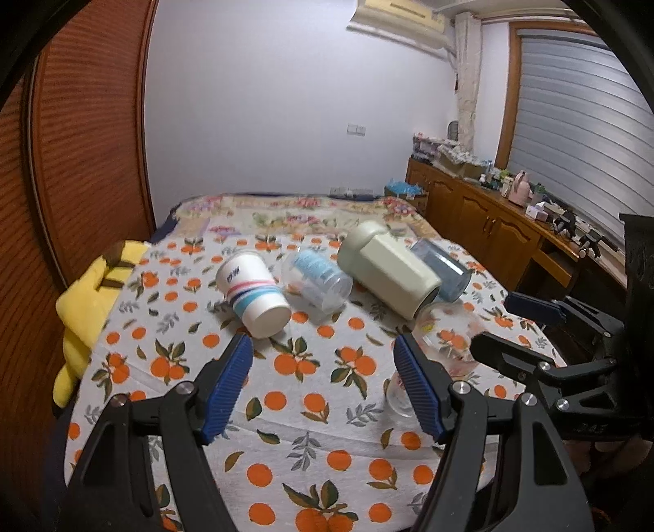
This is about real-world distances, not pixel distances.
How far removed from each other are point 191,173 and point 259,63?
43.47 inches

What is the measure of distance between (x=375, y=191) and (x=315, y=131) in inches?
33.37

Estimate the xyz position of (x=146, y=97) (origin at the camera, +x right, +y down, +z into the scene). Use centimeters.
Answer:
(-148.7, -145.0, 129.3)

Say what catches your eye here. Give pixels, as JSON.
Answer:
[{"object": "yellow plush", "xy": [94, 295]}]

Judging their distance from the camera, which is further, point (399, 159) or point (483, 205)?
point (399, 159)

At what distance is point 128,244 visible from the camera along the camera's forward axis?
1.650ft

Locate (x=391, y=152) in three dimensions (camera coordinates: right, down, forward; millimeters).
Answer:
(642, -1143, 2167)

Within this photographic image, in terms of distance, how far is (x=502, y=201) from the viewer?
130.3 centimetres

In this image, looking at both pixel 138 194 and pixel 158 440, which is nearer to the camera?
pixel 158 440

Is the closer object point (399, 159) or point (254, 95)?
point (254, 95)

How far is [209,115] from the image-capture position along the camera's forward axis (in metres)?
1.599

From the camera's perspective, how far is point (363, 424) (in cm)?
20.1

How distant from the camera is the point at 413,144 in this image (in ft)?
7.041

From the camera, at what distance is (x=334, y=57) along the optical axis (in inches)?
60.02

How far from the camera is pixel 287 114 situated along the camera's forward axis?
1.772 m

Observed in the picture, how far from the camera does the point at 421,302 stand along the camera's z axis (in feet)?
0.935

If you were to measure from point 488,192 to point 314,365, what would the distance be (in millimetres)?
1806

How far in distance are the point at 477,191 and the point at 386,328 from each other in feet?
5.332
